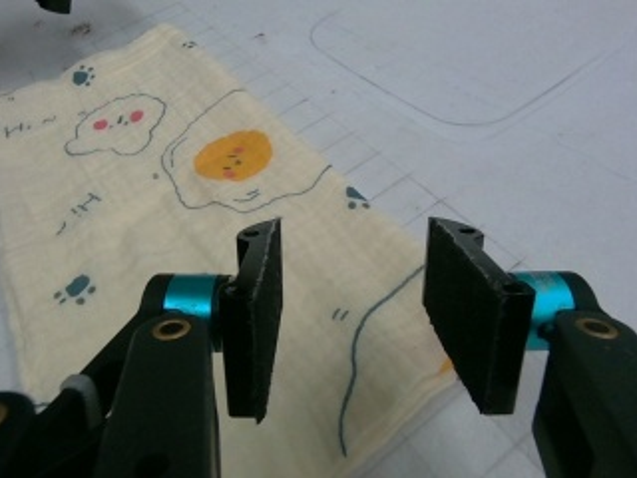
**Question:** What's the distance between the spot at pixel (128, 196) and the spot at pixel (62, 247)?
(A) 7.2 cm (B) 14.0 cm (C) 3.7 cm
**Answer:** C

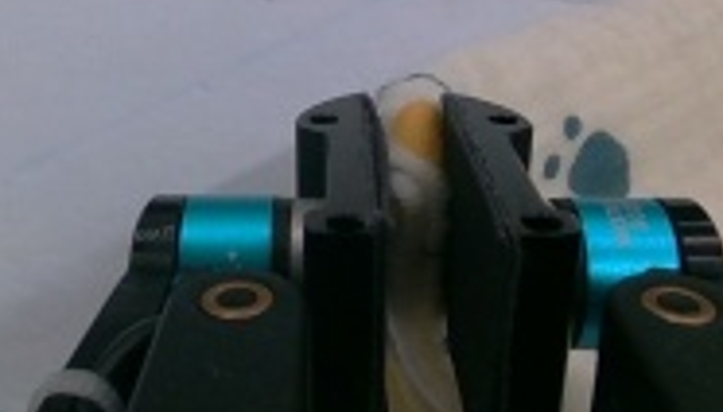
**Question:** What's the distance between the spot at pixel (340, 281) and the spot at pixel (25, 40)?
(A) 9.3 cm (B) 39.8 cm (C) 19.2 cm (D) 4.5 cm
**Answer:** A

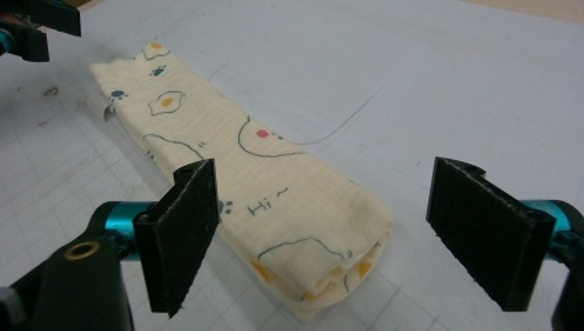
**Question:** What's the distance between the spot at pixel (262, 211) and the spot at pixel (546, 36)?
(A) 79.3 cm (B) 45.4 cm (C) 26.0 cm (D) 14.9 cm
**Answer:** C

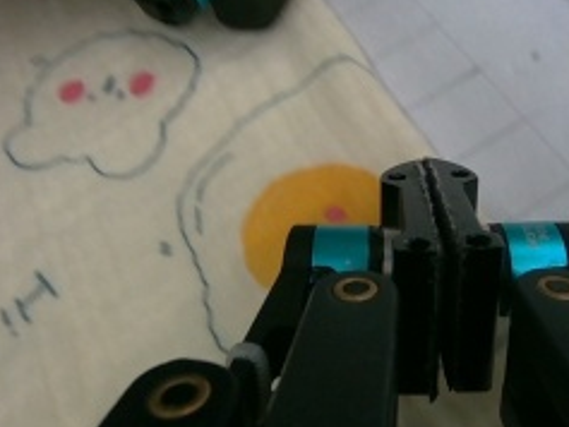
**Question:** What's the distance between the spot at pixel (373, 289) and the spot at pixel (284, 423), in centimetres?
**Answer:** 2.3 cm

